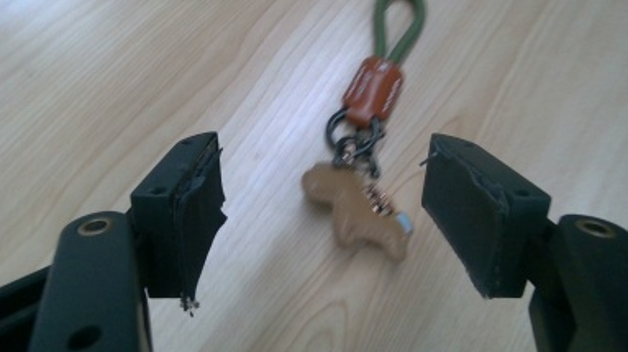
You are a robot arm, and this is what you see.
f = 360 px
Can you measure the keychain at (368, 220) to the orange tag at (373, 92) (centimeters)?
7 cm

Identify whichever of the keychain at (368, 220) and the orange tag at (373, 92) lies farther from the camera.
the orange tag

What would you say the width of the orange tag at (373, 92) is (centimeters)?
3 cm

